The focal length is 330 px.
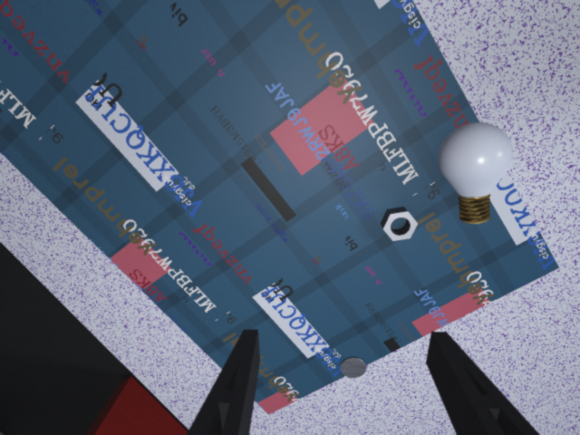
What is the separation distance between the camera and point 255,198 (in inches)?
8.79

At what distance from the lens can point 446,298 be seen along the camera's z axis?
0.797ft

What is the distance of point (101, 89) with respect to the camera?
20.3 centimetres

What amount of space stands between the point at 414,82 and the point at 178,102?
0.142 m

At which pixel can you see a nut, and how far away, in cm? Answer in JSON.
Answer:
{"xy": [401, 231], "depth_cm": 22.1}

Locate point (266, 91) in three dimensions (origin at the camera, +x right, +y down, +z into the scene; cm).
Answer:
(-1.4, -7.6, 19.9)

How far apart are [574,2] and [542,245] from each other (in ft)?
0.471

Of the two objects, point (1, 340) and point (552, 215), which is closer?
point (552, 215)

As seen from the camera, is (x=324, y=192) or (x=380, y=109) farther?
(x=324, y=192)

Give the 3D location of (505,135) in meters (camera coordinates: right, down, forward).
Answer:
(0.114, -0.043, 0.173)

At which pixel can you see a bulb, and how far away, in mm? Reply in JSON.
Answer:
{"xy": [475, 166], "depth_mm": 173}

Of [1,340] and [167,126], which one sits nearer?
[167,126]

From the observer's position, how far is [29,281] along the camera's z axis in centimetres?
121.6

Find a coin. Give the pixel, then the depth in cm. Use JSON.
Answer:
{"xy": [352, 367], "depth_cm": 26.8}

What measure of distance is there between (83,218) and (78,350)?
1.400 meters

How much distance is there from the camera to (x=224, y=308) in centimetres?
25.7

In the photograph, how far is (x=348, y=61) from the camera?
0.625 feet

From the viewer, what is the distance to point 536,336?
0.251 meters

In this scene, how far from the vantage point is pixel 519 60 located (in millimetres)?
186

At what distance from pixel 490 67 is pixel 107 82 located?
0.227 metres
